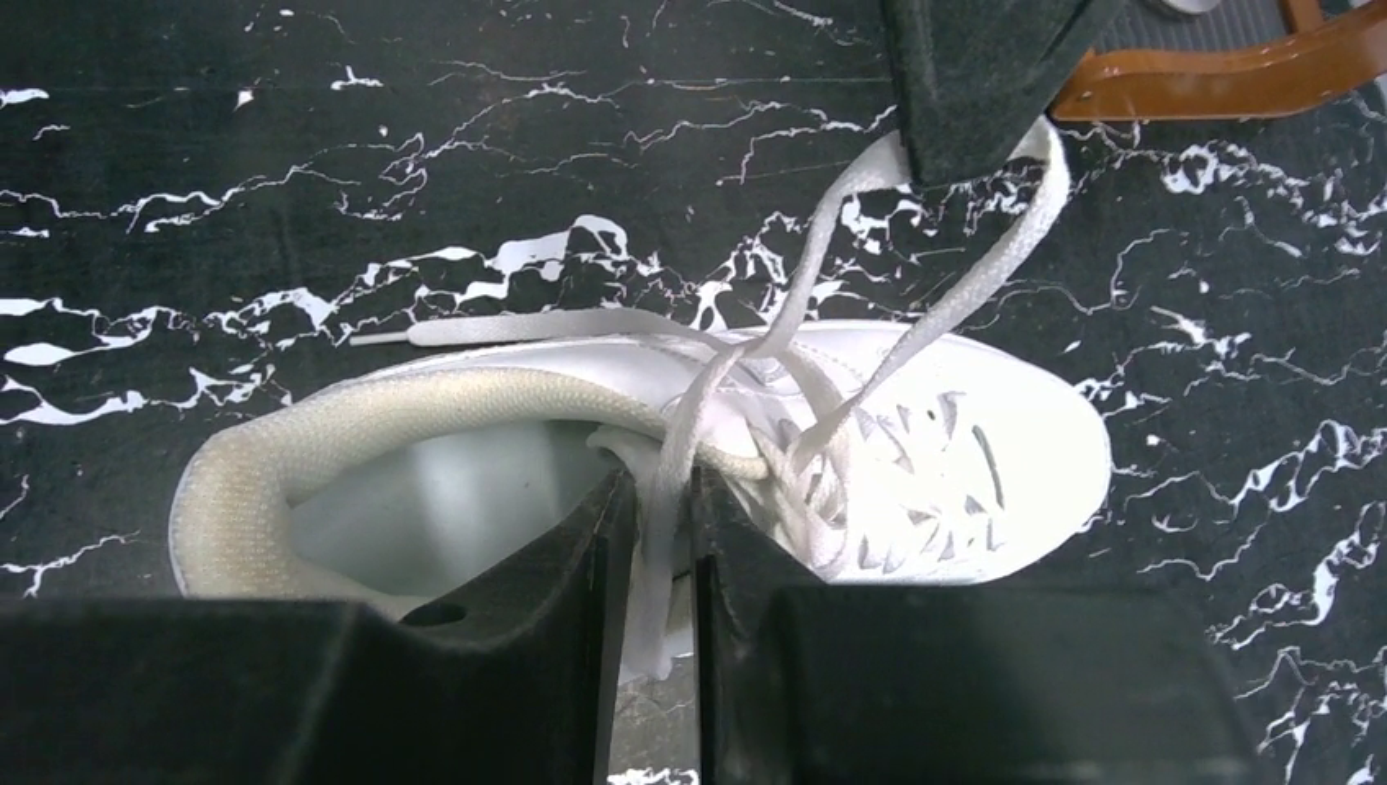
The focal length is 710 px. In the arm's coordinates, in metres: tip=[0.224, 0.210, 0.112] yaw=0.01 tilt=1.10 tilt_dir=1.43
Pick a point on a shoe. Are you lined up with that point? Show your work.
Shoe: pixel (916, 475)
Going straight down, the gripper lands at: (657, 483)
Offset right in the picture: about 0.075 m
Offset up in the picture: about 0.005 m
Picture right, in the arm's axes = (cos(yaw), sin(yaw)) = (cos(0.01), sin(0.01)) = (1.000, 0.010)
Picture up, in the arm's axes = (-sin(yaw), cos(yaw)) = (-0.010, 1.000)
Move = offset right * picture right + offset up * picture up = 0.075 * (1.000, 0.010) + 0.005 * (-0.010, 1.000) = (0.075, 0.006) m
Goal = tip + move = (0.224, 0.210) + (0.075, 0.006) = (0.299, 0.216) m
Distance to move = sqrt(0.075^2 + 0.006^2) = 0.075 m
Lined up (within 0.02 m)? 0.075 >= 0.02, so no
